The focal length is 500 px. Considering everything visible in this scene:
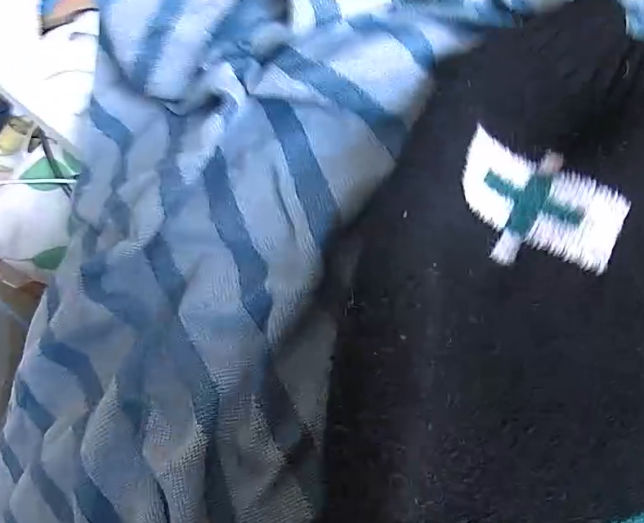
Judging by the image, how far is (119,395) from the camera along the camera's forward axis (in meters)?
0.179

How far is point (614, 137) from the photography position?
0.168m

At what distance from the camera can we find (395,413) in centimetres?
13.7

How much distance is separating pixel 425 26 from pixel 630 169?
10.3cm

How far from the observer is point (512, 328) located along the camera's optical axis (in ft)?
0.486

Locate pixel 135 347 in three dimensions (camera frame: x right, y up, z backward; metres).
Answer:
(-0.074, -0.031, -0.188)

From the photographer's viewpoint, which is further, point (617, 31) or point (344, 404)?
point (617, 31)

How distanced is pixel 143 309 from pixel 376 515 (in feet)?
0.413

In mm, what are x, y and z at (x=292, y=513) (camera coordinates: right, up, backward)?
(-10, -81, -148)

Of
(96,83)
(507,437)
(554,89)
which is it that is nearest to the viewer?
(507,437)

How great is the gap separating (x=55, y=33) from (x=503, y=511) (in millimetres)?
493

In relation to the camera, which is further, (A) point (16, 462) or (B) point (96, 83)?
(B) point (96, 83)

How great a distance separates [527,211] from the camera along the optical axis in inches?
6.43

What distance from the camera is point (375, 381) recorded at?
14.1 cm

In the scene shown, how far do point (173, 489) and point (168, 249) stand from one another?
97mm

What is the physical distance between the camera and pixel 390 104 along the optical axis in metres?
0.196

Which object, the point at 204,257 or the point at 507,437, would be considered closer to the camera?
the point at 507,437

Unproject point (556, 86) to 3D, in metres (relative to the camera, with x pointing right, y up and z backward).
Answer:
(0.089, 0.075, -0.177)

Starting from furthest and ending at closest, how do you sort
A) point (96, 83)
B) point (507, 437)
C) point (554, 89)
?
point (96, 83) > point (554, 89) > point (507, 437)

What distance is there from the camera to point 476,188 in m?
0.168

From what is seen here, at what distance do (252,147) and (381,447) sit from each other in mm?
138

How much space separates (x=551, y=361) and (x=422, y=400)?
0.042 metres

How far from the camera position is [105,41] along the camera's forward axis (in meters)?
0.239
